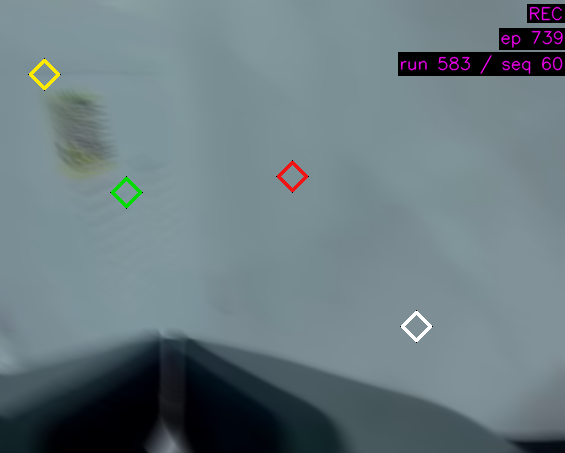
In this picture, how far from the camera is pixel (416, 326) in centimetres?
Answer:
42.3cm.
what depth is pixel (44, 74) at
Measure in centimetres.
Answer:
14.8cm.
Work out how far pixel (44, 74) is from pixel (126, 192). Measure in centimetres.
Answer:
12.4cm.
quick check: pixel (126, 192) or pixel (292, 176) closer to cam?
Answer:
Pixel (126, 192).
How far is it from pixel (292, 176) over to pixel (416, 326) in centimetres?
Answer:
26.5cm.
